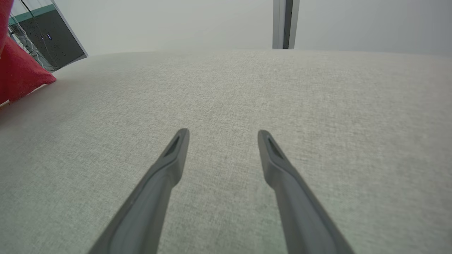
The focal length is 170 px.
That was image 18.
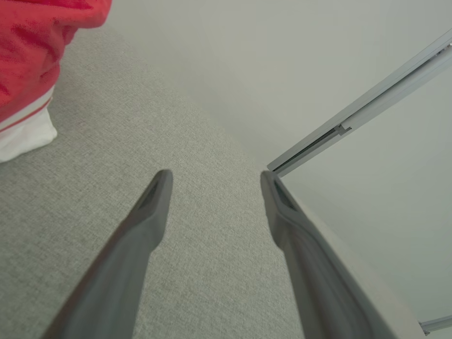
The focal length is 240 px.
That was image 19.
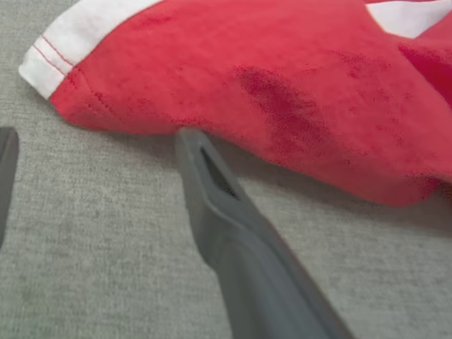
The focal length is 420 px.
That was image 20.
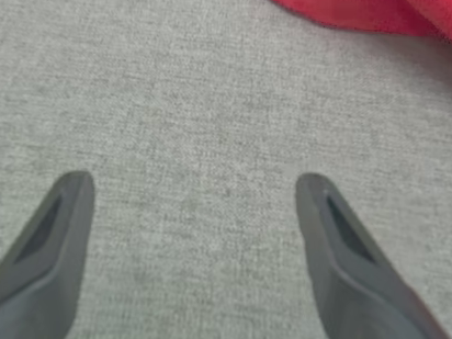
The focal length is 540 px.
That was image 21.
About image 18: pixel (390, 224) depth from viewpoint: 3.6 inches
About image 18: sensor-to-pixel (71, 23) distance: 31.4 inches
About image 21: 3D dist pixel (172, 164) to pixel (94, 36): 2.4 inches
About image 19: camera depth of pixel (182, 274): 7.4 inches
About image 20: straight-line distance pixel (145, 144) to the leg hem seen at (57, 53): 1.9 inches
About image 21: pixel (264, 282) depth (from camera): 5.2 inches
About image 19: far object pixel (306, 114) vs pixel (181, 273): pixel (306, 114)
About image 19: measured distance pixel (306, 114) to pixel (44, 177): 25.2 inches
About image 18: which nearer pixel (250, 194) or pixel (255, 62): pixel (250, 194)
